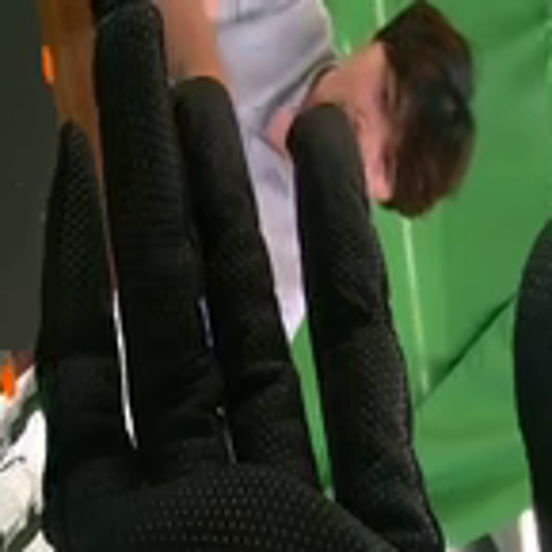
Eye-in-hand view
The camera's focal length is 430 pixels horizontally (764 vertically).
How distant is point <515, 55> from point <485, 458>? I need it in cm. Roughly 68.2 cm.
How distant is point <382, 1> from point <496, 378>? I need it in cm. Roughly 73.6 cm.
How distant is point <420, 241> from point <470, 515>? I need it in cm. Roughly 50.7 cm.
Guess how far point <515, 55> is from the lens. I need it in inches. Its depth is about 49.9 in.
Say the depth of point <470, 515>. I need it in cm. 137.3 cm or so.
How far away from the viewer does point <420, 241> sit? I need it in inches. It's 52.7 in away.
